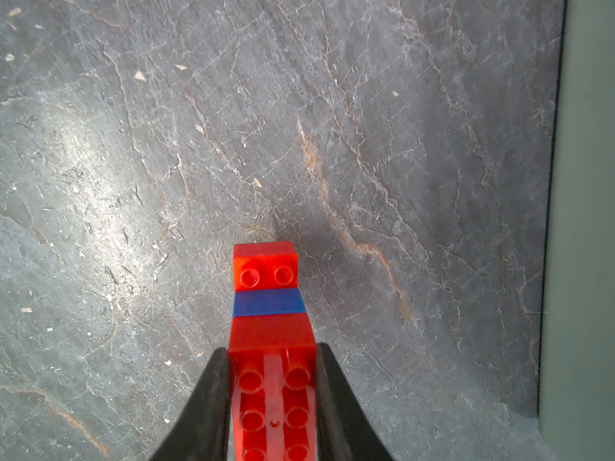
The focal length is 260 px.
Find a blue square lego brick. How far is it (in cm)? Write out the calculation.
Location: (281, 300)
Edge pixels: (234, 304), (302, 300)
Apparent span = sqrt((302 - 234)**2 + (304 - 300)**2) = 68 px
Real span ~ 3.0 cm
Depth = focal length * real span / apparent span = 260 * 3.0 / 68 = 11.5 cm
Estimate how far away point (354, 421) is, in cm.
6.3
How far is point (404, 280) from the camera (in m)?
0.202
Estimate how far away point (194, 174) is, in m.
0.165
